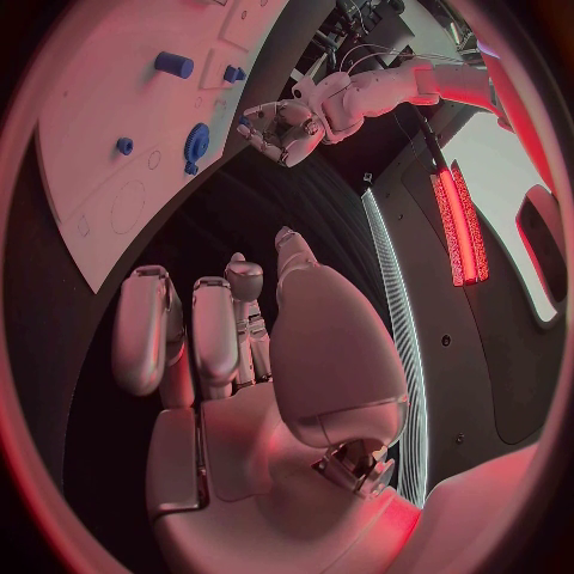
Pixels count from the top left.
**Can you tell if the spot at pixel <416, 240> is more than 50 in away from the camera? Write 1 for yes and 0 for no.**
1

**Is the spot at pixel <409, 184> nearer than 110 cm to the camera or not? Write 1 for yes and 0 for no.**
0

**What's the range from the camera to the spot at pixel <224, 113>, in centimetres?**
~25.0 cm

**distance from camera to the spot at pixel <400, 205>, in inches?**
~82.7 in

